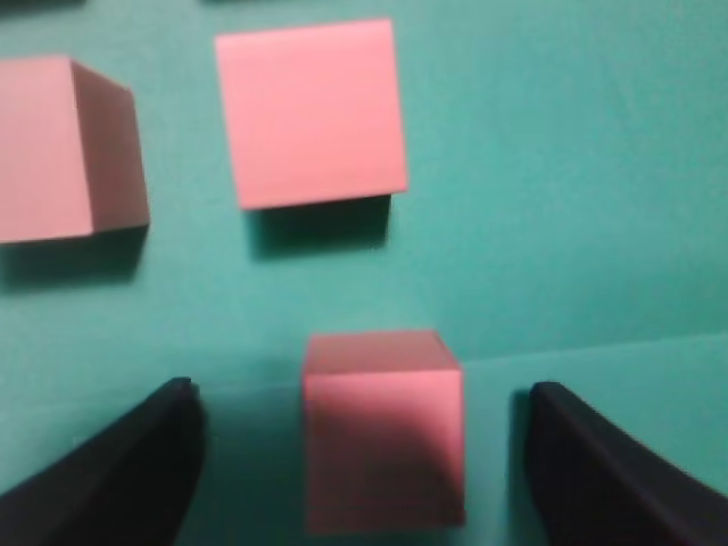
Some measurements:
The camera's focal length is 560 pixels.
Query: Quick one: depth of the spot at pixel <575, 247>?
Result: Roughly 0.129 m.
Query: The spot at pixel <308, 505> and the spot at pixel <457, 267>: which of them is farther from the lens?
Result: The spot at pixel <457, 267>.
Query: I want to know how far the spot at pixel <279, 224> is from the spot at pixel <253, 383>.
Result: Roughly 0.037 m.
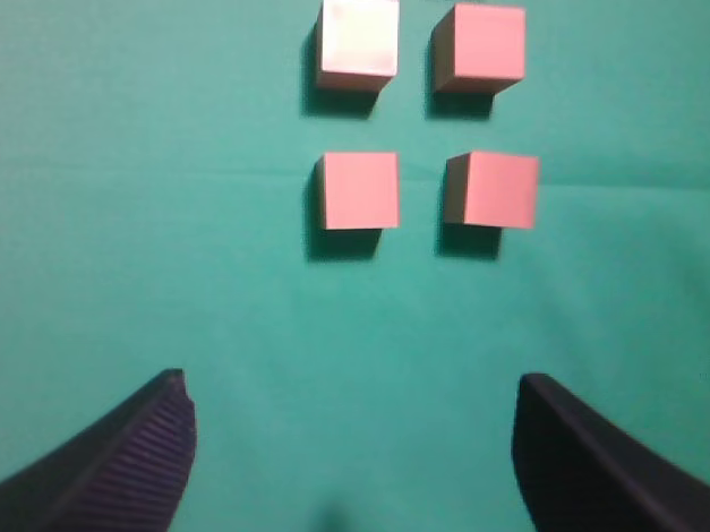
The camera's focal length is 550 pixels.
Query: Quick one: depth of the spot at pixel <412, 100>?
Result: Roughly 0.257 m.
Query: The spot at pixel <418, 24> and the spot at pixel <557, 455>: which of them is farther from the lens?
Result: The spot at pixel <418, 24>.
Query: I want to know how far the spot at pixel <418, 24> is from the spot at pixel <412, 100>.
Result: Roughly 0.036 m.
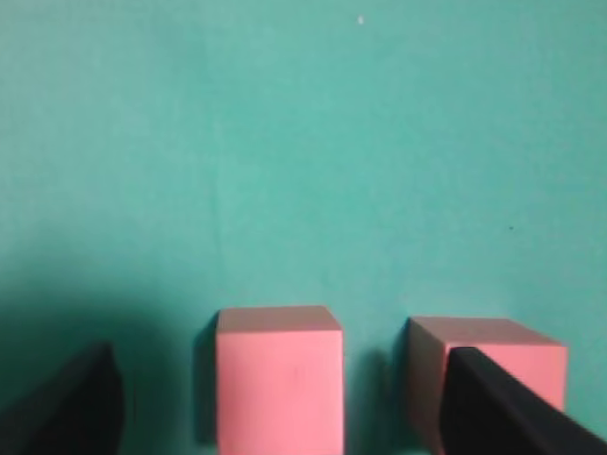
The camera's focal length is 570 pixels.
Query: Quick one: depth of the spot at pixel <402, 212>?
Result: Roughly 0.162 m.
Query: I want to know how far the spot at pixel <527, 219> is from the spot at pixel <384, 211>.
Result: Roughly 0.041 m.
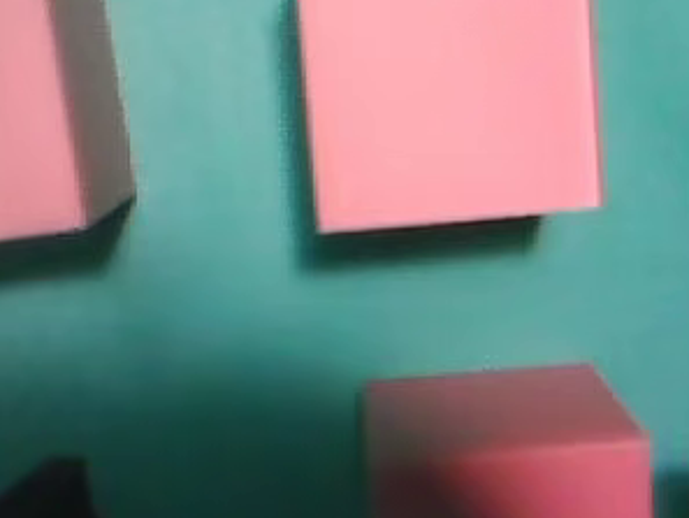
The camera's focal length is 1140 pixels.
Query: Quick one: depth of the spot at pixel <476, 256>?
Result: Roughly 0.149 m.
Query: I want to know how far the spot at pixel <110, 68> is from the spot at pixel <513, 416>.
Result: Roughly 0.065 m.
